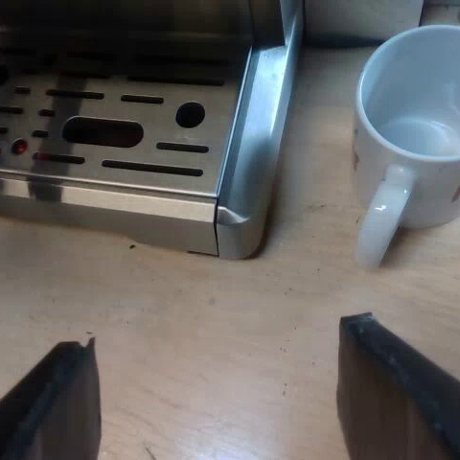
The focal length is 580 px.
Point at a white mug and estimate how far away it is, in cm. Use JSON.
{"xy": [420, 134], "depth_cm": 39.0}
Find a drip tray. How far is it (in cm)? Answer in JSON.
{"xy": [75, 125], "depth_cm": 39.1}
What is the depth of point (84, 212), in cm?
37.9
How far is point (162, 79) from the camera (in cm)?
38.6
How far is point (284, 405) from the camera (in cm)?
35.5
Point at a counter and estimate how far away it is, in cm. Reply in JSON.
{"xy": [171, 316], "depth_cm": 38.8}
